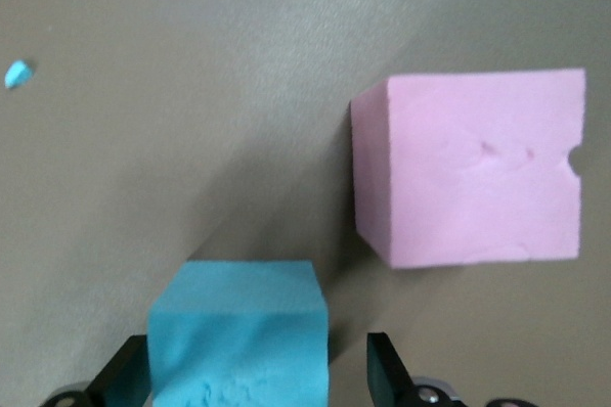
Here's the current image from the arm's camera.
[request] What's the offset between my fingertips and the pink block, per axis of my own frame?
[reply] 6.6 centimeters right, 6.9 centimeters up and 3.5 centimeters back
